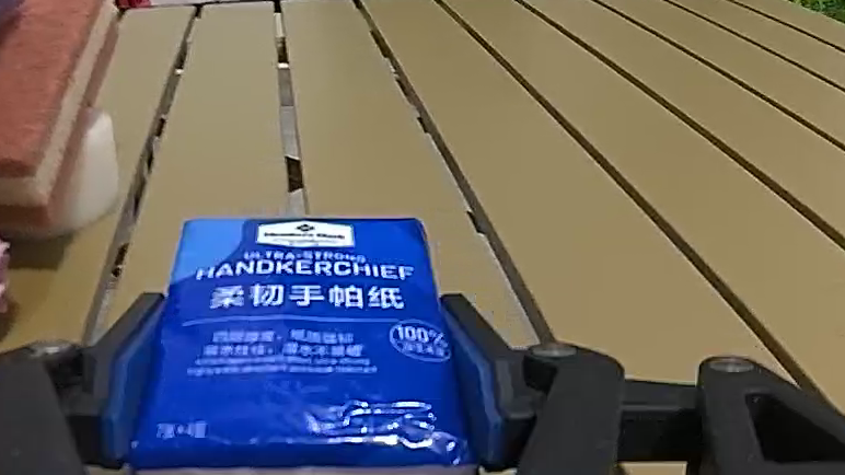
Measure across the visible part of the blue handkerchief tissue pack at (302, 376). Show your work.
Real size ≈ 4.2 cm
Edge pixels: (150, 376), (453, 376)
Size in pixels = 453 - 150 = 303 px
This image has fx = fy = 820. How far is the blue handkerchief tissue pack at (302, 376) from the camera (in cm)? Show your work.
Distance from the camera = focal length · real size / size in pixels = 820 · 4.2 / 303 = 11.4 cm
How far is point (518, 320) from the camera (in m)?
0.21
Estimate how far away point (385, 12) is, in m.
0.56
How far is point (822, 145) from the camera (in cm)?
30.1
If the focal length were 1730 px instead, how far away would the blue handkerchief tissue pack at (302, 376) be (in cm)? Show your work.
Distance from the camera = focal length · real size / size in pixels = 1730 · 4.2 / 303 = 24.0 cm
